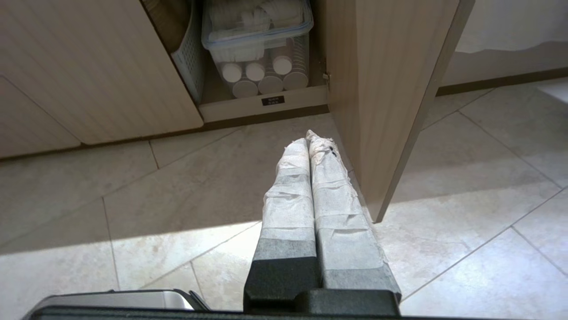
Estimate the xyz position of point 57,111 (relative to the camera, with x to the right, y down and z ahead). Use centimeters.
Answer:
(-65.0, -13.9, 80.8)

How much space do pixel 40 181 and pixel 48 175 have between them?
2.9 centimetres

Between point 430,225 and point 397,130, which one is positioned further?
point 430,225

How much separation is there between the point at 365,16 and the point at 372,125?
0.589 ft

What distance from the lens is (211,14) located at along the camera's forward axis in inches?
32.85

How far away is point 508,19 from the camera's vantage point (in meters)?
0.699

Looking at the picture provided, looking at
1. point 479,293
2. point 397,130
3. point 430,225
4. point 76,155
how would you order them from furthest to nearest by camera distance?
point 76,155
point 430,225
point 479,293
point 397,130

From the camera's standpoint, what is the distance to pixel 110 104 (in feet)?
2.645

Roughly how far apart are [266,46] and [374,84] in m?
0.392

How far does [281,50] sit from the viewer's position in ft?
2.577

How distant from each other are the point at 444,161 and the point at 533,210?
9.05 inches

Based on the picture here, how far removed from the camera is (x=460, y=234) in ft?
2.272

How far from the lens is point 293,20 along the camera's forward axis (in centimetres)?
84.3

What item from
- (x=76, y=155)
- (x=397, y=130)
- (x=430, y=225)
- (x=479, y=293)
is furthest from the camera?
(x=76, y=155)

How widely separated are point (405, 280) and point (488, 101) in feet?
2.131

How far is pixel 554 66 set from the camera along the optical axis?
0.885 meters

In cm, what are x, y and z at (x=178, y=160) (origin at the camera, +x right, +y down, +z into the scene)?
(-34.7, 0.0, 92.4)

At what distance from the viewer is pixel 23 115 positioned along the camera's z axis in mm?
809

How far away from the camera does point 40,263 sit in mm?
777

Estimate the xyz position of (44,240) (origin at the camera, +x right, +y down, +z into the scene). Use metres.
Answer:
(-0.697, 0.231, 0.816)

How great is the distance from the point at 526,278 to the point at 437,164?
32.5cm

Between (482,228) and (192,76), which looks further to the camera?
(192,76)

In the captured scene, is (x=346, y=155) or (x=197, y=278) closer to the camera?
(x=197, y=278)
